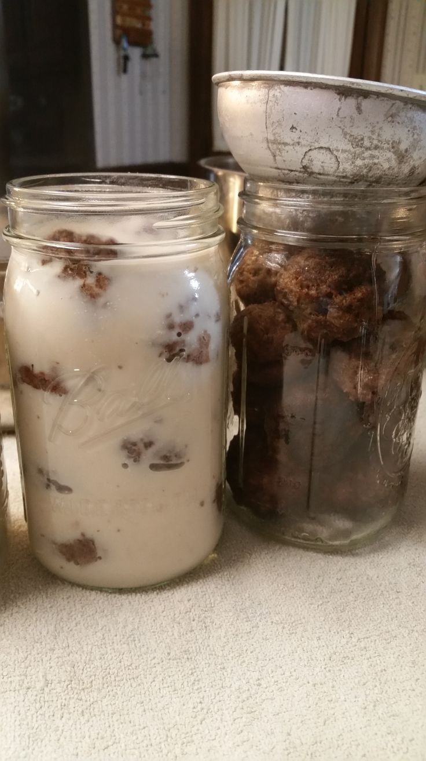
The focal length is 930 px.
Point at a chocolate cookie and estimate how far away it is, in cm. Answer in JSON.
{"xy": [331, 293], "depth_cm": 42.1}
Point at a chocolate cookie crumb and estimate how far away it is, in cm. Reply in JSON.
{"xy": [40, 381], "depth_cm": 40.4}
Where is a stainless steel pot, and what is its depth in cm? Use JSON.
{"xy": [226, 193], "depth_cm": 65.0}
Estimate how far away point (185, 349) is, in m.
0.41
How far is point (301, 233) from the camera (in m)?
0.43
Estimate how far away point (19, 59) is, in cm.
76.3
